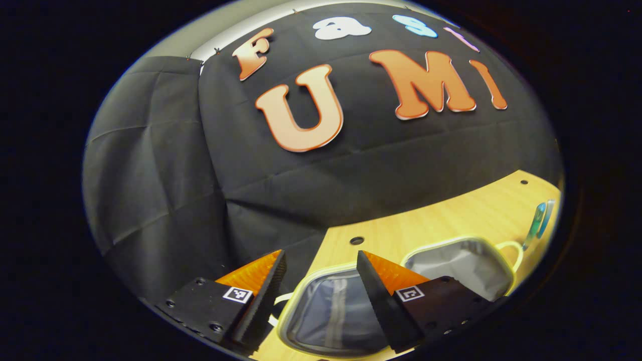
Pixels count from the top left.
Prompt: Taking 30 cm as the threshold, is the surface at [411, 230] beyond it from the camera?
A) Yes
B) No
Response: A) Yes

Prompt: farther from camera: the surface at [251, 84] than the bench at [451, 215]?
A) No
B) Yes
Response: B) Yes

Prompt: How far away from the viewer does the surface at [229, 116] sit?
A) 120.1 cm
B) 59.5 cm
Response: B) 59.5 cm

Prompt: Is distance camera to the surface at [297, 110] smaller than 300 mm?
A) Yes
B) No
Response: B) No

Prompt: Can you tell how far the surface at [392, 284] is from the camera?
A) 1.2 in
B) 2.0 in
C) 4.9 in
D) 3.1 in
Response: D) 3.1 in

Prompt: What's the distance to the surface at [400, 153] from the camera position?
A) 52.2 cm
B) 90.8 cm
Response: A) 52.2 cm

